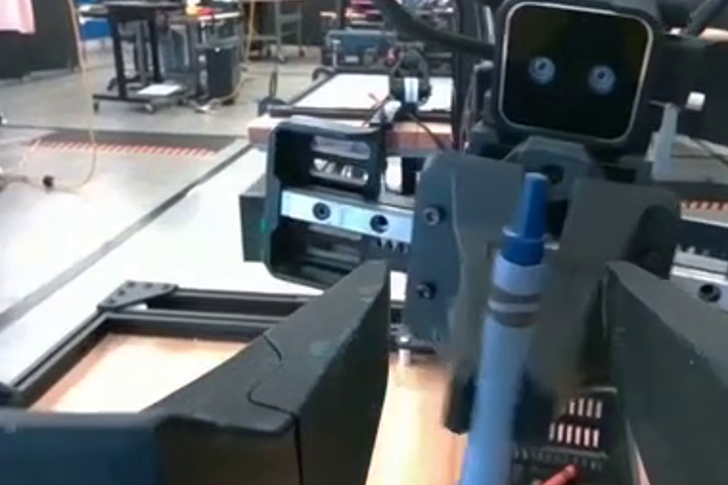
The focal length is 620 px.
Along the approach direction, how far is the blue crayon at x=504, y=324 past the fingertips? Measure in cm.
1.0
